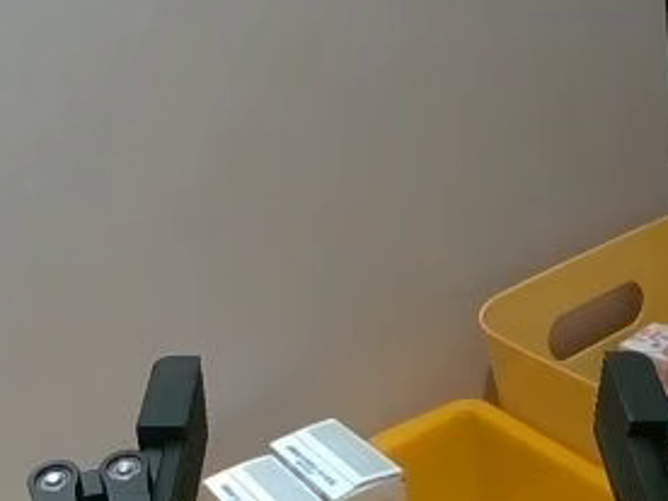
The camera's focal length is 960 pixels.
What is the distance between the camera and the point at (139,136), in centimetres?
That's 40.9 centimetres.
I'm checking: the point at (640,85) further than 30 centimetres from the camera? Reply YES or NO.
YES
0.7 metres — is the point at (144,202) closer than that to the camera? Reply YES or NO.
YES
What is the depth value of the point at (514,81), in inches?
Looks like 20.1 inches.
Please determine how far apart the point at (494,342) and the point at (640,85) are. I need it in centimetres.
~19.3 centimetres
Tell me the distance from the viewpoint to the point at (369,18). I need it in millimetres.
453 millimetres or so.
